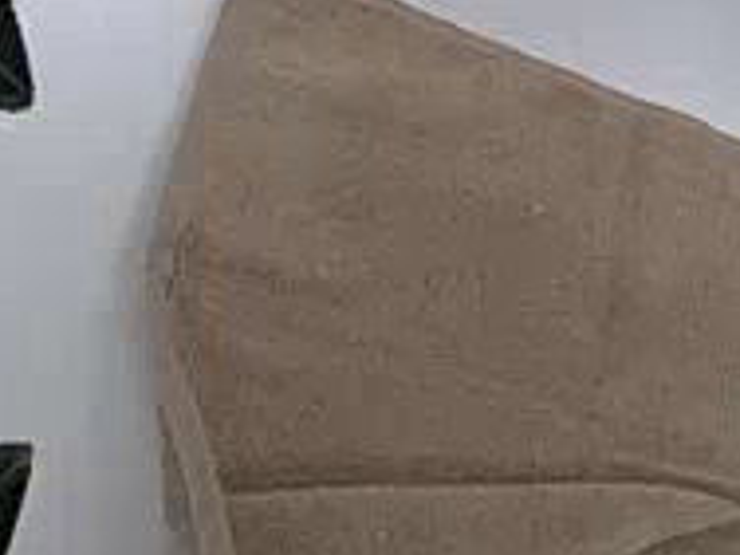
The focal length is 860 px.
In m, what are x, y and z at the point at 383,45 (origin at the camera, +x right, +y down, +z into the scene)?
(0.006, -0.105, 0.384)

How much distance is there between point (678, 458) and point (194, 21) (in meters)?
0.275

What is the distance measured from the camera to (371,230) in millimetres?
351

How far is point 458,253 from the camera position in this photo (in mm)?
359

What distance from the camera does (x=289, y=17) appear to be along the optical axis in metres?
0.373

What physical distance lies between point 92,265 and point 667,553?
25.2cm

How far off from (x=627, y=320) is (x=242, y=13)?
0.701 ft

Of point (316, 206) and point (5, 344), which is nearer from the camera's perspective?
point (5, 344)

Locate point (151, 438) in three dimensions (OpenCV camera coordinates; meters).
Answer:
(-0.078, 0.057, 0.302)

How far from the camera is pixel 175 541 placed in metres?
0.294

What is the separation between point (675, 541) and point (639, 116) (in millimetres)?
198

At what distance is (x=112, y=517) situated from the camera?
0.952ft

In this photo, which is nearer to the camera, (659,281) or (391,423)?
(391,423)

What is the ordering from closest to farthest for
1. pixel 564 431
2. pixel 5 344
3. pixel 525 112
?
1. pixel 5 344
2. pixel 564 431
3. pixel 525 112

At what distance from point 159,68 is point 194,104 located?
0.022 metres

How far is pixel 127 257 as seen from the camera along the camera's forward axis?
31.8 centimetres

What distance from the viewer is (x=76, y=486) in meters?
0.290

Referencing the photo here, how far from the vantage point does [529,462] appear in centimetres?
33.5

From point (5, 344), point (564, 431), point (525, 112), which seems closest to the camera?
point (5, 344)

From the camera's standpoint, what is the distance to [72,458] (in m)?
0.292

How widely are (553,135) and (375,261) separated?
0.113 meters

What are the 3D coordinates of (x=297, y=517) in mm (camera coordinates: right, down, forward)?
(-25, 82, 291)

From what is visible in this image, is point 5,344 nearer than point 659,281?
Yes
